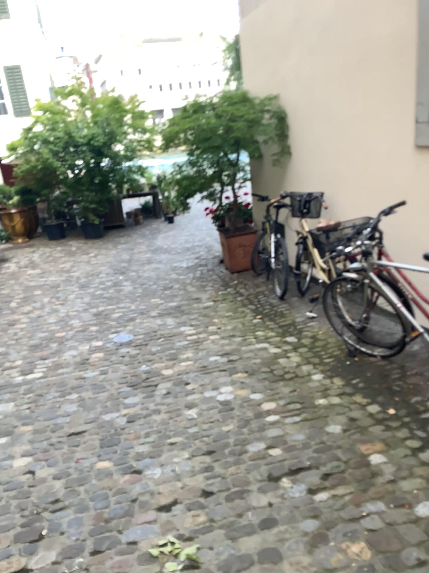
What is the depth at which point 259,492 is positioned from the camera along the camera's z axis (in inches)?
86.4

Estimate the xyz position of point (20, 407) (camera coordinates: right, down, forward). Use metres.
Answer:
(-1.35, 0.88, 3.26)

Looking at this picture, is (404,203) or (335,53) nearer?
(404,203)

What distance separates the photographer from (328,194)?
15.4ft

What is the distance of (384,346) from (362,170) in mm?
1523

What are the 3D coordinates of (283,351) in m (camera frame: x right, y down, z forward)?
(0.57, 0.58, 3.80)

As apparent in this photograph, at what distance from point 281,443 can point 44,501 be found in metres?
1.24

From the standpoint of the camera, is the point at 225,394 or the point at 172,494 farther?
the point at 225,394

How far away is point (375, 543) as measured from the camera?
1841mm

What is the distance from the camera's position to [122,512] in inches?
84.5

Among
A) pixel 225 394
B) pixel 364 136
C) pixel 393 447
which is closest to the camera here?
pixel 393 447

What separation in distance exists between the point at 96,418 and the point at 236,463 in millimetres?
1055

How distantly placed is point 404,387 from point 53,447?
219 centimetres

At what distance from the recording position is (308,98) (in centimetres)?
478

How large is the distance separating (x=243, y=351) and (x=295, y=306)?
120 centimetres

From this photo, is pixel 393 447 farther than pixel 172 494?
Yes

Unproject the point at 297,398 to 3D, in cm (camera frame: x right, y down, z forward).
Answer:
(54, 76, 303)

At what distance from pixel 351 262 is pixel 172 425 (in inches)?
64.5

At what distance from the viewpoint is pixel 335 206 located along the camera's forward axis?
460 cm

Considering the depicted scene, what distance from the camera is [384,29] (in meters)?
3.44

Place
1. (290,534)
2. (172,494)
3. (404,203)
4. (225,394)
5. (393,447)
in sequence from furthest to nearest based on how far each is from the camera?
1. (404,203)
2. (225,394)
3. (393,447)
4. (172,494)
5. (290,534)

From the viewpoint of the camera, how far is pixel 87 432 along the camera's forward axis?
9.37 ft

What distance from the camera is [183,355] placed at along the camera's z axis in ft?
12.8
